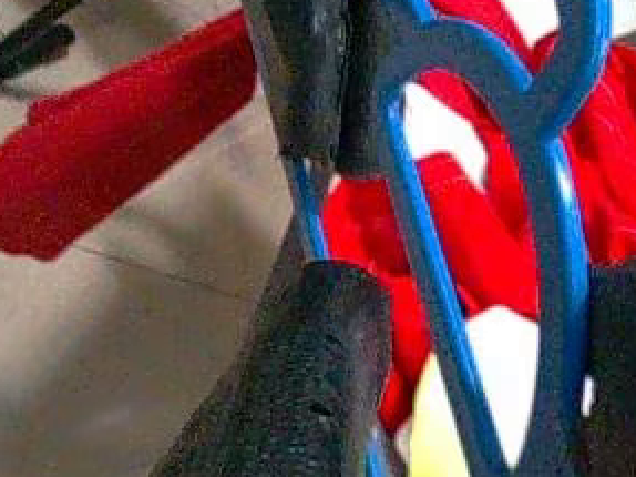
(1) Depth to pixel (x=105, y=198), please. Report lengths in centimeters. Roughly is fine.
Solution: Around 60 cm.
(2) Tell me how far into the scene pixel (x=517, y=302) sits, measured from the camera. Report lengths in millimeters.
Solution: Roughly 329 mm.
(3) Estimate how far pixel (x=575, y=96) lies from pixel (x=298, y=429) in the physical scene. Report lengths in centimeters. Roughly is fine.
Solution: I get 5 cm.
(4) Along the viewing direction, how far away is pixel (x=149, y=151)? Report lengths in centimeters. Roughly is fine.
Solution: Pixel (x=149, y=151) sits about 56 cm away.
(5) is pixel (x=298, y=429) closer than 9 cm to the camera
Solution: Yes.
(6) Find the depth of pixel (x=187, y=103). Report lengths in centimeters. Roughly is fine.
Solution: It's about 53 cm away.
